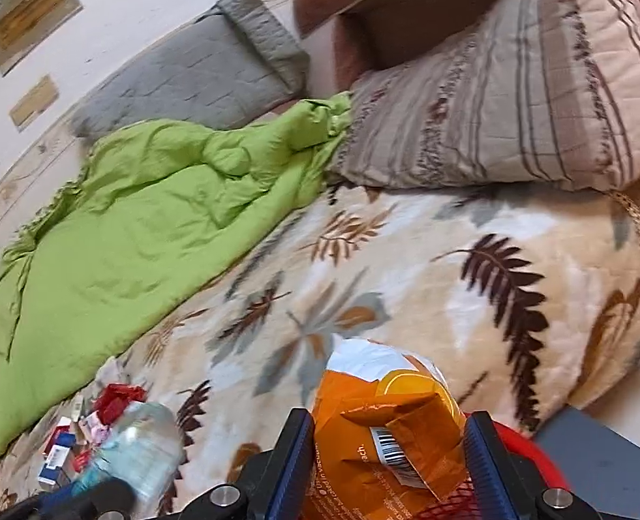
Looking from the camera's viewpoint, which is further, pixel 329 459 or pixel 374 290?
pixel 374 290

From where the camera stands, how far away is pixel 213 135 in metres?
0.87

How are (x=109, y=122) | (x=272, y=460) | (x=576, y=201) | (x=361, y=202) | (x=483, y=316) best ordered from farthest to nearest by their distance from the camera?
1. (x=109, y=122)
2. (x=361, y=202)
3. (x=576, y=201)
4. (x=483, y=316)
5. (x=272, y=460)

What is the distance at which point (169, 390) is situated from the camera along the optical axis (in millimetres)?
493

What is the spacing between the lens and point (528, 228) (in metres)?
0.35

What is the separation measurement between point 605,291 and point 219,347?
46.1cm

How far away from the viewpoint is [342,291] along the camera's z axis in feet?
1.46

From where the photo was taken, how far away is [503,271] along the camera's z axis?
326 mm

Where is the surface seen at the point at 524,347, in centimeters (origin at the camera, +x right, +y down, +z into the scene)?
(16.5, 6.9, 29.0)

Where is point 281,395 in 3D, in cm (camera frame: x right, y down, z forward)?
(-3.8, 12.3, 35.4)

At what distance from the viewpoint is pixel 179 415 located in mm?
431

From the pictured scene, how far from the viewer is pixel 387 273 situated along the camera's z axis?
0.42 meters

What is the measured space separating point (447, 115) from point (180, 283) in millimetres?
562

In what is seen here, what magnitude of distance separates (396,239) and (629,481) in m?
0.37

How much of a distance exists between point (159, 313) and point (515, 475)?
30.21 inches

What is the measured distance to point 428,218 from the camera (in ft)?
1.55

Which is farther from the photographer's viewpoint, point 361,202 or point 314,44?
point 314,44

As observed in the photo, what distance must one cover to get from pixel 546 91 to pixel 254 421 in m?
0.41

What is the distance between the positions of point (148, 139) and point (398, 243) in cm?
73.4

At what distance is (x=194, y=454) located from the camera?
0.35m

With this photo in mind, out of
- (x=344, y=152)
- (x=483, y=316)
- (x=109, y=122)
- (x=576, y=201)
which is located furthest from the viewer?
(x=109, y=122)

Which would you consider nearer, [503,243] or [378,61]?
[503,243]

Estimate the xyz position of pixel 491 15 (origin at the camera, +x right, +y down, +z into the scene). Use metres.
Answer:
(0.219, -0.355, 0.451)
